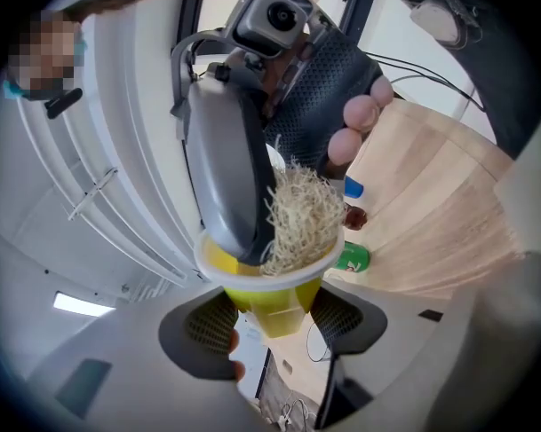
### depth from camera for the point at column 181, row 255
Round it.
182cm or so.

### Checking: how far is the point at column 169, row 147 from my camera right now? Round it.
I'd estimate 75cm.

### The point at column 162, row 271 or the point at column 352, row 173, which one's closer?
Going with the point at column 352, row 173.

